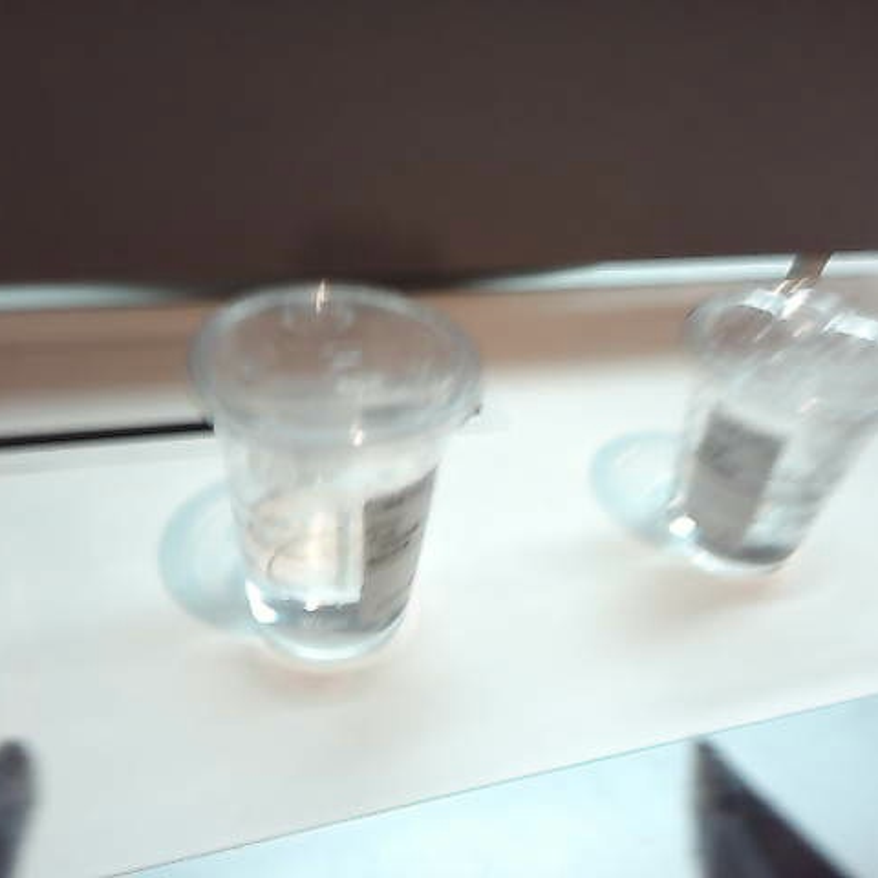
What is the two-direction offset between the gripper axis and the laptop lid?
Right: 60 mm / down: 149 mm.

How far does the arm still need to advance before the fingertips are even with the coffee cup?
150 mm.

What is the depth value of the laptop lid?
257 mm.

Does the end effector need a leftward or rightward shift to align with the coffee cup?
Left.

